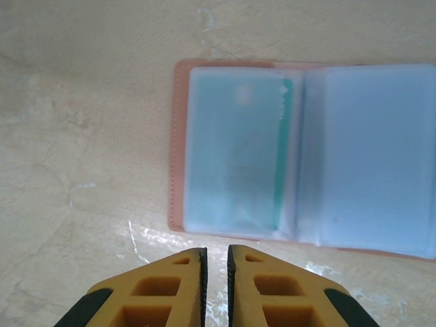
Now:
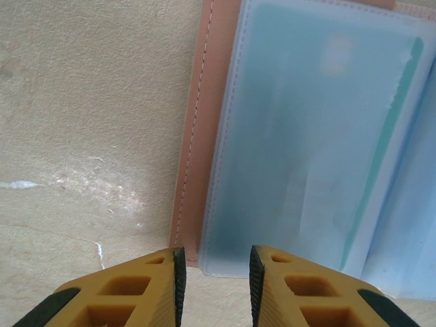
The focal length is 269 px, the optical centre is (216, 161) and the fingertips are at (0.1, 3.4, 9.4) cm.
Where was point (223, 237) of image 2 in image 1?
[197, 210]
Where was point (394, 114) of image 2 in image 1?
[285, 121]
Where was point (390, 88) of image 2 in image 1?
[279, 108]
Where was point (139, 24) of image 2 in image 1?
[146, 93]
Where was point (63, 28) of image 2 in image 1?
[110, 100]
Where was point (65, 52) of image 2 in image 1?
[112, 112]
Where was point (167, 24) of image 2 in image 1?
[159, 92]
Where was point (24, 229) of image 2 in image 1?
[89, 212]
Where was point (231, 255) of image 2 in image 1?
[202, 219]
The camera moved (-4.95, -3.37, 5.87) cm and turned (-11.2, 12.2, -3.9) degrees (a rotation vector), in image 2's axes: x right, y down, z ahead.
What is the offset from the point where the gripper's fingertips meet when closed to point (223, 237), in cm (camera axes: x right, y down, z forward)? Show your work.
Same point in image 1: (197, 210)
Lens distortion: small
Without the rotation = (197, 210) rotated by (11.2, -12.2, 3.9) degrees = (137, 154)
Disparity in x = 137 - 223 = -86 px
Pixels from centre = 137 - 216 = -79 px
Depth = (focal length * move right - pixels from centre * move ahead) / disparity = (269 * (-4.95) - (-79) * 5.87) / (-86) = (-1331.55 - (-463.73)) / (-86) = -867.82 / (-86) = 10.1 cm
Right of the camera = (x - centre x) * depth / focal length = (223 - 216) * 10.1 / 269 = 0.3 cm
Down from the camera = (y - centre y) * depth / focal length = (237 - 161) * 10.1 / 269 = 2.9 cm
From the fingertips = (right, down, depth) - fingertips = (0.3, 2.9, 10.1) - (0.1, 3.4, 9.4) = (0.2, -0.5, 0.7) cm
Between the fingers? maybe
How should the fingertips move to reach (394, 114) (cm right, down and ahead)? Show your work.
Same point in image 1: (285, 121)
Lens distortion: small
Without the rotation = (285, 121) rotated by (11.2, -12.2, 3.9) degrees = (232, 70)
Disparity in x = 232 - 394 = -162 px
Pixels from centre = 232 - 216 = 16 px
Depth = (focal length * move right - pixels from centre * move ahead) / disparity = (269 * (-4.95) - 16 * 5.87) / (-162) = (-1331.55 - 93.92) / (-162) = -1425.47 / (-162) = 8.8 cm
Right of the camera = (x - centre x) * depth / focal length = (394 - 216) * 8.8 / 269 = 5.8 cm
Down from the camera = (y - centre y) * depth / focal length = (114 - 161) * 8.8 / 269 = -1.5 cm
From the fingertips = (right, down, depth) - fingertips = (5.8, -1.5, 8.8) - (0.1, 3.4, 9.4) = (5.7, -4.9, -0.6) cm
Between the fingers? no
